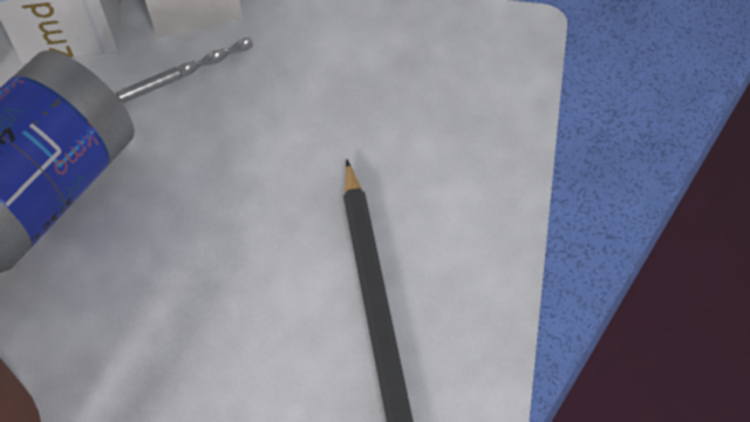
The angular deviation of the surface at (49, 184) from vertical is 17°.
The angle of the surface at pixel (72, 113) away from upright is 48°.
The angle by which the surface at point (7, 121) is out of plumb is 81°.
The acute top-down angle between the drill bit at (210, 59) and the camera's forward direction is 62°.
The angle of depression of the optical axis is 54°.
